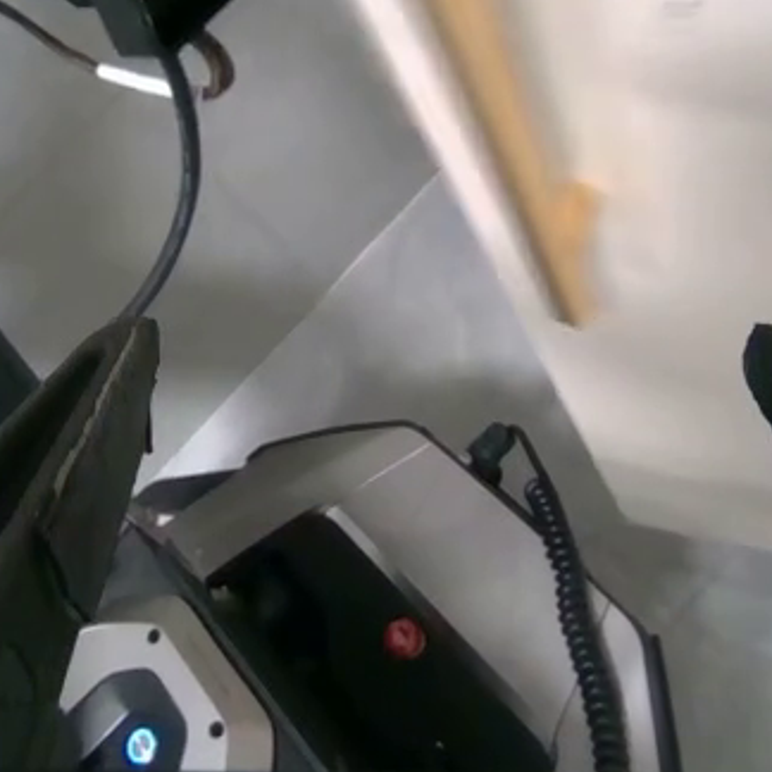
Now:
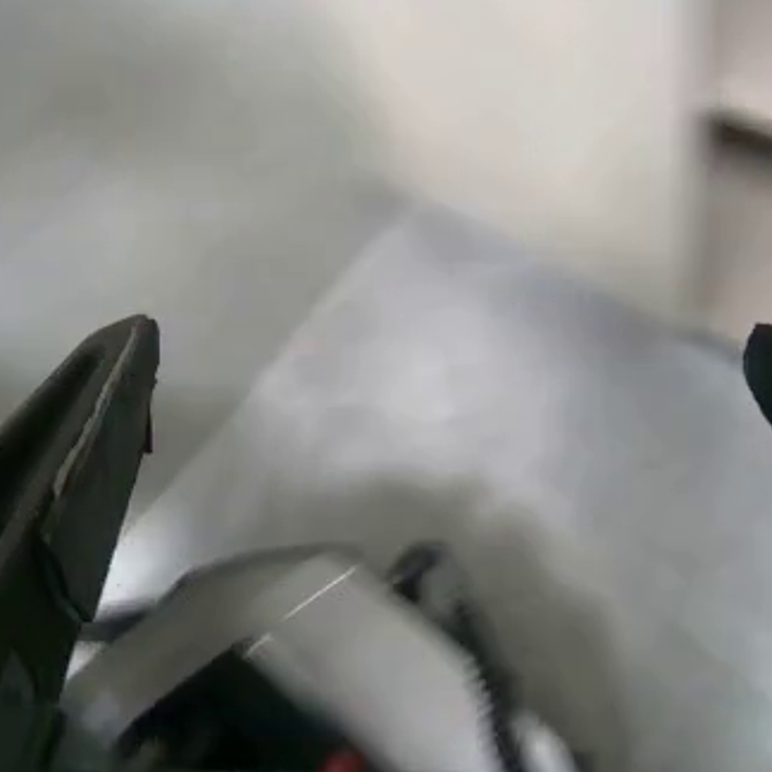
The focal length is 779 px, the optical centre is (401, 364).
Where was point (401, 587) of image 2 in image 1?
[474, 466]
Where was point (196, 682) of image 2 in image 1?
[273, 542]
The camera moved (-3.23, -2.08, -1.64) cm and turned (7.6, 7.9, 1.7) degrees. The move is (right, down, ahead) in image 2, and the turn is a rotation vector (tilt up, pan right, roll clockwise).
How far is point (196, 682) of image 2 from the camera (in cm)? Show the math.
Same point in image 1: (273, 542)
Lens distortion: small
Corrected for the turn = (273, 542) rotated by (-7.6, -7.9, -1.7) degrees = (159, 669)
Shift in x = 159 - 196 = -37 px
Pixels from centre = 159 - 401 = -242 px
Depth = (focal length * move right - pixels from centre * move ahead) / shift = (779 * (-3.23) - (-242) * (-1.64)) / (-37) = (-2516.17 - 396.88) / (-37) = -2913.05 / (-37) = 78.7 cm
